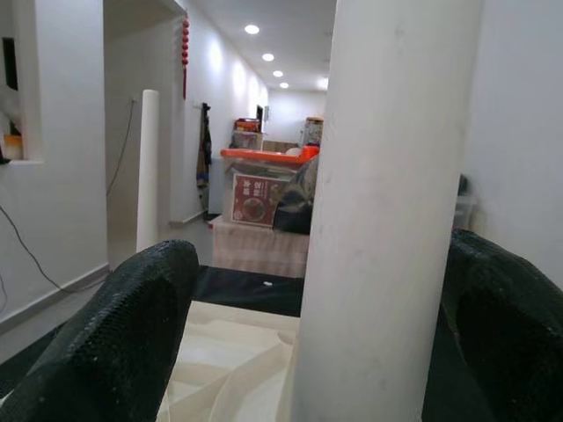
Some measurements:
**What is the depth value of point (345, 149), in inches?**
2.7 inches

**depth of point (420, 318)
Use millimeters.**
71 millimeters

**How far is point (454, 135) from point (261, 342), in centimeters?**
53.4 centimeters

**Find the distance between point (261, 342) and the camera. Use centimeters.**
55.1 centimeters

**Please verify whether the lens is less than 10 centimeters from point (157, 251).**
yep

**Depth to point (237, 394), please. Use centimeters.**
43.5 centimeters

